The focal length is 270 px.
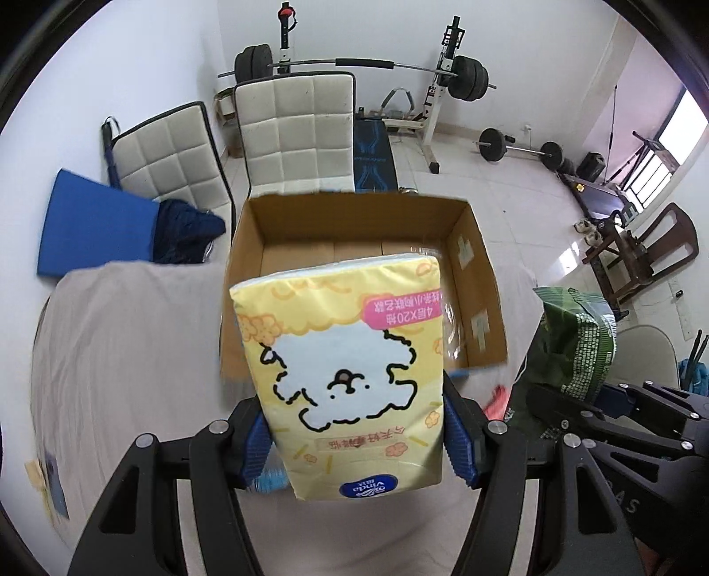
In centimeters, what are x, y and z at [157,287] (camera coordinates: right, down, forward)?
(-34.6, -2.3, 38.2)

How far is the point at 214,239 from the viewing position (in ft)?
2.526

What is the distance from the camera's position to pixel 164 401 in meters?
0.310

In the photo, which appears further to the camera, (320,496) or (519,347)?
(519,347)

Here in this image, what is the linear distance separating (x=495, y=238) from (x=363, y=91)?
1314 mm

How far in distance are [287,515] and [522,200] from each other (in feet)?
6.949

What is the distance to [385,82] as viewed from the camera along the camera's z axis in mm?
1387

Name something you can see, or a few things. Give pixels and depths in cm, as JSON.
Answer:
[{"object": "cardboard box", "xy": [477, 274], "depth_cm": 35.3}]

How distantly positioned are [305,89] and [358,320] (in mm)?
865

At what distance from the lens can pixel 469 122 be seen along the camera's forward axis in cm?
173.5

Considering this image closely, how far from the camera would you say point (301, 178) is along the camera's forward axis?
0.902 meters

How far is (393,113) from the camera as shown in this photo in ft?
5.308

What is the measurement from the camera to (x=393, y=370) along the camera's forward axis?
3.19 inches

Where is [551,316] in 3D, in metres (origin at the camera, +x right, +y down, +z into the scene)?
(0.107, 0.008, 0.120)

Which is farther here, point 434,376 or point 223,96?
point 223,96

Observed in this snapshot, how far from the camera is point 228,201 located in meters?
0.847

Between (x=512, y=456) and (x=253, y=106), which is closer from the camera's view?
(x=512, y=456)

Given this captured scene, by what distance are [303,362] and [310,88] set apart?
87.0 cm
